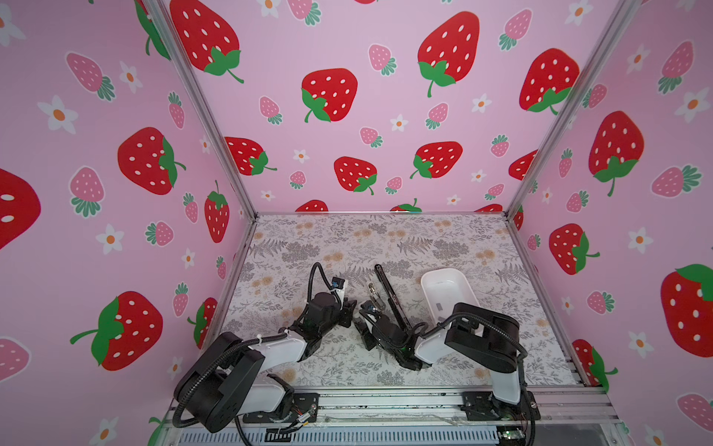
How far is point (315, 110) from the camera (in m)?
0.914
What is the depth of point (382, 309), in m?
0.945
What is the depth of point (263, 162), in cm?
106.9
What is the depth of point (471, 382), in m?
0.799
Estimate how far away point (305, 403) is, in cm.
75.6
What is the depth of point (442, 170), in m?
1.108
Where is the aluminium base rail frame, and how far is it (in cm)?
(431, 413), 74.7 cm
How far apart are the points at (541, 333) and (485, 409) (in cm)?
33.2
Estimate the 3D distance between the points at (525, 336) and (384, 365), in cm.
47.3
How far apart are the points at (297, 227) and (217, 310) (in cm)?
44.1
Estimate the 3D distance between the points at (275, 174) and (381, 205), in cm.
47.3
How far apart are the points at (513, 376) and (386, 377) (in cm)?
37.9
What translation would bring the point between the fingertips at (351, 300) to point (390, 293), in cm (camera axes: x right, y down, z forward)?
13.5, -1.2, 5.8
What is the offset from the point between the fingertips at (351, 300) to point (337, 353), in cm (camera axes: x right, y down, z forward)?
-4.1, 15.5, -5.0
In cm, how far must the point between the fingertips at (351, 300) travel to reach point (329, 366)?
20.8
